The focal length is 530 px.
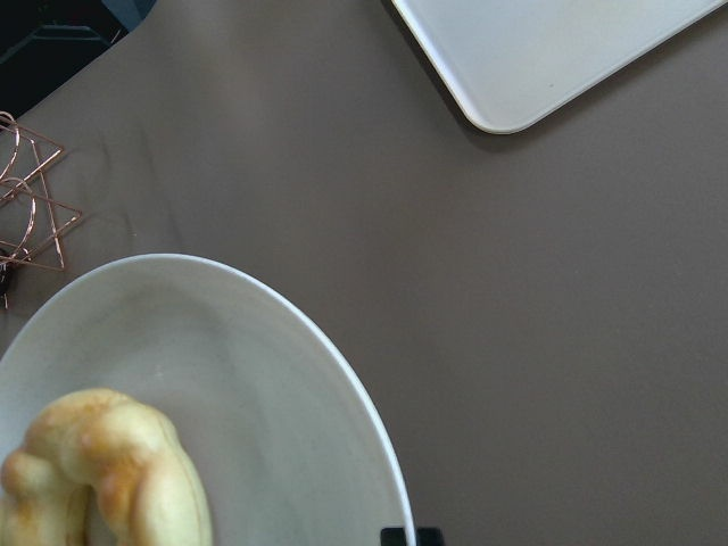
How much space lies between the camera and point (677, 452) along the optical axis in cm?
31.4

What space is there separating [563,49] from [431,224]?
159 mm

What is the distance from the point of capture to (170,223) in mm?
493

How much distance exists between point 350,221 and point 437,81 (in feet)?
0.429

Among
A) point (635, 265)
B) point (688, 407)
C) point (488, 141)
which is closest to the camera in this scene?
point (688, 407)

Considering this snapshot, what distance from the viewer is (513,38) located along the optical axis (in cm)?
40.0

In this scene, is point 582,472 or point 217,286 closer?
point 217,286

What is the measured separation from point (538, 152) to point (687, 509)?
0.244 metres

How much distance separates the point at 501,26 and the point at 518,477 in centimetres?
32.9

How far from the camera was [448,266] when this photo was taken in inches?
15.23

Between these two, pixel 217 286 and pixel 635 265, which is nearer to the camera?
pixel 217 286

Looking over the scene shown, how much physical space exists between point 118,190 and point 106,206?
0.021 metres

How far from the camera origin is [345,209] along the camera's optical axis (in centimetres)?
42.8

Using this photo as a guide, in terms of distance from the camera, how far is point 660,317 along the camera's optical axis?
13.03 inches

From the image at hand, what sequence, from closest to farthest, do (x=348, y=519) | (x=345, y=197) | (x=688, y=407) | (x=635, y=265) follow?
(x=348, y=519)
(x=688, y=407)
(x=635, y=265)
(x=345, y=197)

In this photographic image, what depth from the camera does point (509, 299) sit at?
14.44 inches

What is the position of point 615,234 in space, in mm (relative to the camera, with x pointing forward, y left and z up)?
(350, -166, 24)

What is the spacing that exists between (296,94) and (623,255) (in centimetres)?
30.0

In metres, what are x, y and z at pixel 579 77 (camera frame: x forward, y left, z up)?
(0.376, -0.153, 0.139)

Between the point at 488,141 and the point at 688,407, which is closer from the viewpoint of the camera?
the point at 688,407

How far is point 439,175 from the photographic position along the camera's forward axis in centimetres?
40.3

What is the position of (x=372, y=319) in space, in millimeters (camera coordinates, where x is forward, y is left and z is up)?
(401, -5, -36)

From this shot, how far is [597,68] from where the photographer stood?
0.373 m
